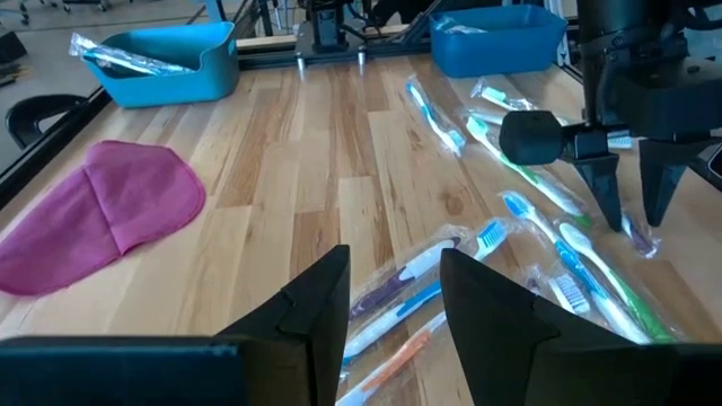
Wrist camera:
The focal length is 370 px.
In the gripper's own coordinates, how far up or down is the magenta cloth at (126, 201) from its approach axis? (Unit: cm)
down by 6.8 cm

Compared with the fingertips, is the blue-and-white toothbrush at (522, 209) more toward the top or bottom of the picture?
top

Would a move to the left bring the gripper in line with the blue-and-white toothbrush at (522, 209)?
no

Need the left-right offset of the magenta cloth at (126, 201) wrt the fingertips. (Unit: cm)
left by 25.5 cm

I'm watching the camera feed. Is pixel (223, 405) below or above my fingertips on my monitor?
below

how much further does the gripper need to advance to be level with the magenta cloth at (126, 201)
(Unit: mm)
approximately 256 mm

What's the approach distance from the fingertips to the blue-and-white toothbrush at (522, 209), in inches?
approximately 8.2 in

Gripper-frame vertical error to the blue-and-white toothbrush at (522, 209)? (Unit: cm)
down by 5.8 cm

